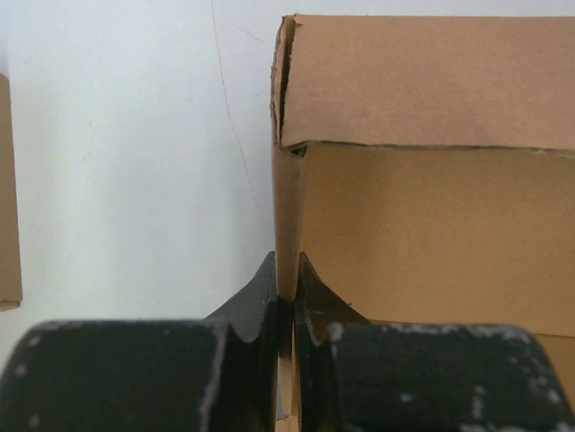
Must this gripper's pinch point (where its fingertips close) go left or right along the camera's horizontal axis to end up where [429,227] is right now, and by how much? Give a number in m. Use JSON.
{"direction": "right", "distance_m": 0.071}

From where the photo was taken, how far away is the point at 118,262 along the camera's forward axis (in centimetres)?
25.0

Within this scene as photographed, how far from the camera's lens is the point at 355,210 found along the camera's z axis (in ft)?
0.554

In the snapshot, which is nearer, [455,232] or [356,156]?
[356,156]

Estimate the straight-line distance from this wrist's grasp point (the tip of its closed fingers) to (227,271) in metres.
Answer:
0.104

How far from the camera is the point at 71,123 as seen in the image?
0.275 meters

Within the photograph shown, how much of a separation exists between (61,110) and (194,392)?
1.051 ft

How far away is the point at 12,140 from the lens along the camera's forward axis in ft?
0.898

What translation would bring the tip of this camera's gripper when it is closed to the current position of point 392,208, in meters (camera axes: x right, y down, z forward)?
(0.051, -0.023, 0.020)

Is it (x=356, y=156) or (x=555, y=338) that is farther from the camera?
(x=555, y=338)

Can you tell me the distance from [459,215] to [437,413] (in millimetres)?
159

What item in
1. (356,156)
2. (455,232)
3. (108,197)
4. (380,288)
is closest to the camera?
(356,156)

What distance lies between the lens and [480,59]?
0.275 ft

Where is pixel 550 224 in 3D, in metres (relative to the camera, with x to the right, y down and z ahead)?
(0.130, 0.003, 0.174)

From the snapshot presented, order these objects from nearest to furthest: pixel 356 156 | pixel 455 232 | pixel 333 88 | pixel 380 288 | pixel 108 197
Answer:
pixel 333 88 < pixel 356 156 < pixel 455 232 < pixel 380 288 < pixel 108 197

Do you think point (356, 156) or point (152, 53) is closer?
point (356, 156)

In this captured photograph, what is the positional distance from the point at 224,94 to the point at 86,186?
12.6cm

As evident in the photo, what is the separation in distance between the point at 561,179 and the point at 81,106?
0.323 meters

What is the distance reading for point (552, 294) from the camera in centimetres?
19.7

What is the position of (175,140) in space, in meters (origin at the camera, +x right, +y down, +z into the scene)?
(-0.087, -0.059, 0.266)

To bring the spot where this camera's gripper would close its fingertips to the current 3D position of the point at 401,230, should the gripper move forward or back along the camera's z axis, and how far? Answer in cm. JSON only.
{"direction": "forward", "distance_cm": 2.7}

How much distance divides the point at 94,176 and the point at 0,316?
11.7cm

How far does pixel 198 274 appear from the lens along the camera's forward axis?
0.801 feet

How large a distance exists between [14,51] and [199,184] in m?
0.205

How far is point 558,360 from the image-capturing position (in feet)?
0.688

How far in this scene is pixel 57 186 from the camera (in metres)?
0.265

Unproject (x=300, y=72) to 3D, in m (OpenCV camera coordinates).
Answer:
(0.002, -0.034, 0.082)
